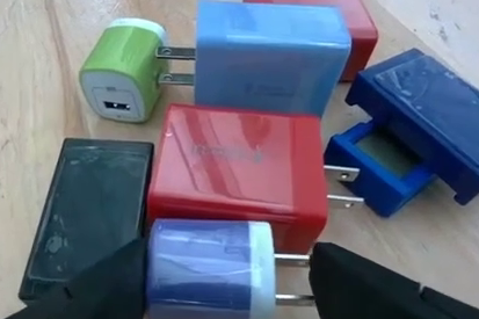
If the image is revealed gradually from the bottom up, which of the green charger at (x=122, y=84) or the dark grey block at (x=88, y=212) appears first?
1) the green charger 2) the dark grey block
2
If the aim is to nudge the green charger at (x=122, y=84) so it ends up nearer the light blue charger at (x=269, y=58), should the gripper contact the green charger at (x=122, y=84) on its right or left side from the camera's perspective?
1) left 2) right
1
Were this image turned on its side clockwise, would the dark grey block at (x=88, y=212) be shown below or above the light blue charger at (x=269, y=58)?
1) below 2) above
2
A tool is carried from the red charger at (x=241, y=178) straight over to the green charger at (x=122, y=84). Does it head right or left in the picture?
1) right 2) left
2
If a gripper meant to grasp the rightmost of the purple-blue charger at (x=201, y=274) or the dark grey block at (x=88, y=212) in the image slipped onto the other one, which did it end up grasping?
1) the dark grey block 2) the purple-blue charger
1
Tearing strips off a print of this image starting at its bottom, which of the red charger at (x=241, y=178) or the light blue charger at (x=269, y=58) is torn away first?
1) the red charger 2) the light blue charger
1
